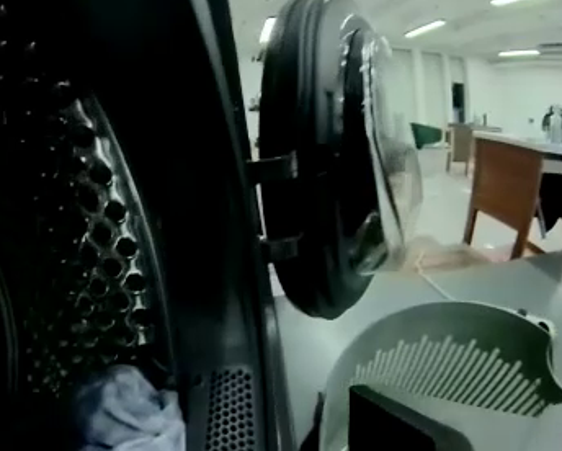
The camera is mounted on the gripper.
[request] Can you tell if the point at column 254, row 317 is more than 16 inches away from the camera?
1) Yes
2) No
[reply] 2
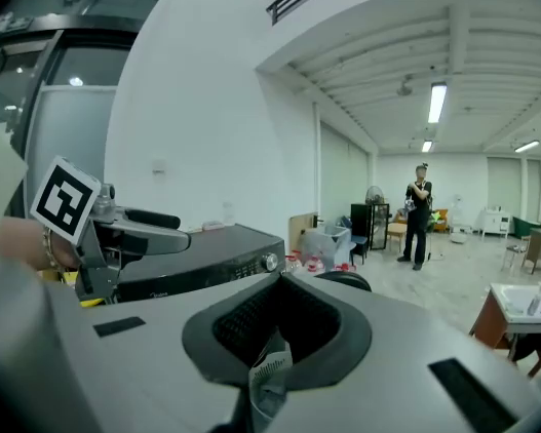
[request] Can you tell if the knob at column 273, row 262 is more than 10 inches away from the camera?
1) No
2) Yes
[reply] 2
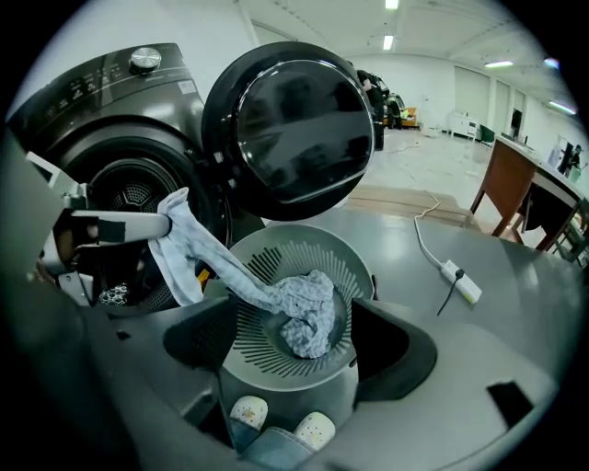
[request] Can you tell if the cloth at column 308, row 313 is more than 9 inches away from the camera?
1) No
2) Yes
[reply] 2
